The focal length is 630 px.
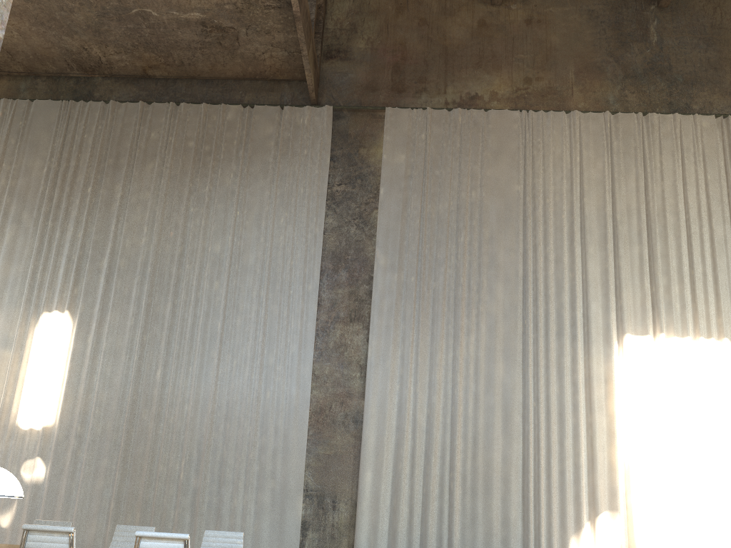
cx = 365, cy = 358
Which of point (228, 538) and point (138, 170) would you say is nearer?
point (228, 538)

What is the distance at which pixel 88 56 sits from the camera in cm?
1176

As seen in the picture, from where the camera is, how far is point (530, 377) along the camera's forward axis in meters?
10.1

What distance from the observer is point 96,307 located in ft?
35.6

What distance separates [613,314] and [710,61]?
5575mm

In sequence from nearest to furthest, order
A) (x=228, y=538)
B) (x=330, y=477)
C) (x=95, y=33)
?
(x=228, y=538)
(x=330, y=477)
(x=95, y=33)

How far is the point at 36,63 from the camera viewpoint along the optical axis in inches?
473

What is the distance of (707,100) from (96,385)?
12.0 m

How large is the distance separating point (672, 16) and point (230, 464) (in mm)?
11760

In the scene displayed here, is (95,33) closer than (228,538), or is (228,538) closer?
(228,538)

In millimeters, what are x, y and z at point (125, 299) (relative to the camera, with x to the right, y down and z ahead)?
(-4150, -1031, 10869)

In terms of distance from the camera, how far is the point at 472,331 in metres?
10.4

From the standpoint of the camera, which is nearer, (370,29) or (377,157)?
(377,157)

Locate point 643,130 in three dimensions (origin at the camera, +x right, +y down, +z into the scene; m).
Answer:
(4.99, -4.09, 11.26)

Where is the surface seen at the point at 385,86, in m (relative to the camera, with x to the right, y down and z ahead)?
(0.37, -5.19, 11.96)

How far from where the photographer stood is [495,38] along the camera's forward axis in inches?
478

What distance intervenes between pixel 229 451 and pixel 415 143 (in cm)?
636

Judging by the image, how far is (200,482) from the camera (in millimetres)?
9951

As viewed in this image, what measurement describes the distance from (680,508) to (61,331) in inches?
411

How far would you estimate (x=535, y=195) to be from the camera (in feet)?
36.2

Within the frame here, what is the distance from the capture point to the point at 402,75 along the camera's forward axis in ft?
39.4

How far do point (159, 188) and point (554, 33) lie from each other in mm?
8076

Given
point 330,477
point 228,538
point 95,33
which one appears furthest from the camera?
point 95,33
